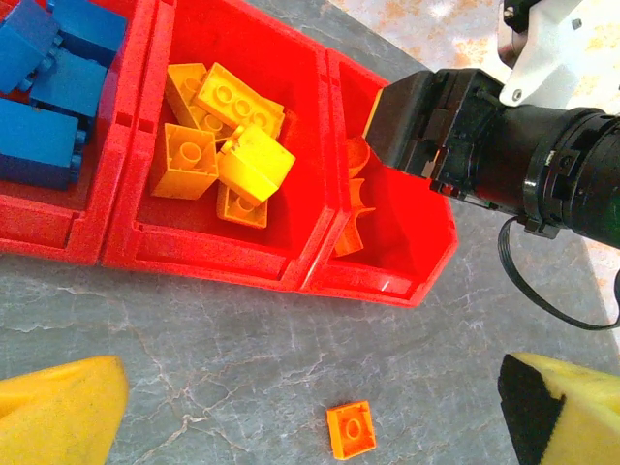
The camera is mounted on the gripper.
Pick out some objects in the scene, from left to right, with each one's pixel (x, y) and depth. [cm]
- blue toy block: [30, 40]; 18.6 cm
- blue toy block: [39, 147]; 19.4 cm
- red plastic bin: [69, 226]; 18.2 cm
- blue toy block: [73, 86]; 21.5 cm
- blue toy block: [89, 30]; 23.1 cm
- red plastic bin: [146, 232]; 19.8 cm
- yellow toy block: [183, 81]; 26.6 cm
- yellow toy block: [184, 166]; 23.0 cm
- yellow toy block: [222, 94]; 26.9 cm
- yellow toy block: [232, 207]; 26.2 cm
- yellow toy block: [252, 164]; 23.7 cm
- orange plastic piece: [352, 431]; 27.0 cm
- red plastic bin: [410, 237]; 32.7 cm

